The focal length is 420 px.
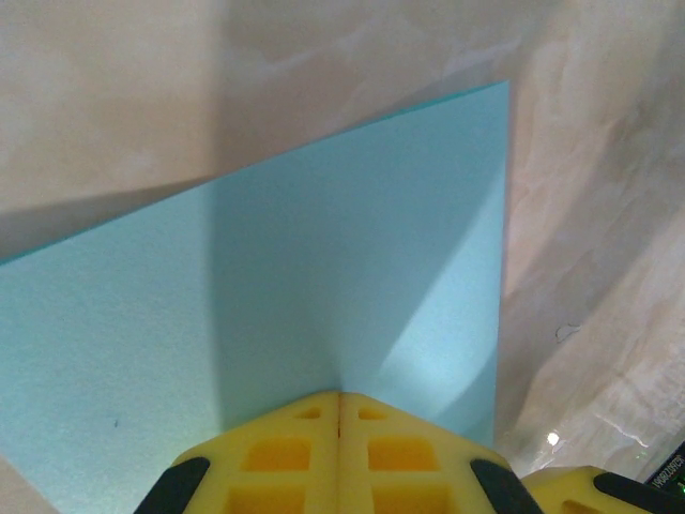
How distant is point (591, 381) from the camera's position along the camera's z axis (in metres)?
0.177

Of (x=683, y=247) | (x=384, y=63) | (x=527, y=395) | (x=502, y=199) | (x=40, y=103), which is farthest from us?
(x=683, y=247)

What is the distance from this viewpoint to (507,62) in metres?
0.084

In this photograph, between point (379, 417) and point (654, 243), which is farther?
point (654, 243)

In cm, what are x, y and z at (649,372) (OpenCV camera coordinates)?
(16.6, 5.9, 22.0)

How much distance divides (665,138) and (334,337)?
12.8cm

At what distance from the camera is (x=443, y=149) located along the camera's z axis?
8.3cm

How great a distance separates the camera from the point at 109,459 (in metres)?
0.069

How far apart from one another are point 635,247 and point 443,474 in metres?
0.135

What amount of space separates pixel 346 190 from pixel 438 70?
1.08 inches

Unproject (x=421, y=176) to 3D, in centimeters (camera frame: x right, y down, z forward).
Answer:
(1.7, -1.7, 8.2)

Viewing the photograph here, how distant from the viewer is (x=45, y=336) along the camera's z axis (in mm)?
56

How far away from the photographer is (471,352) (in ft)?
0.380

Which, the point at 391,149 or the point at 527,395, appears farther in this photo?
the point at 527,395

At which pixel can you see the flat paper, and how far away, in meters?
(322, 258), 0.077 meters

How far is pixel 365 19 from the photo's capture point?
65 millimetres

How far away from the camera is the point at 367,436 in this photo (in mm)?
72

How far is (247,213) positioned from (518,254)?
0.077m
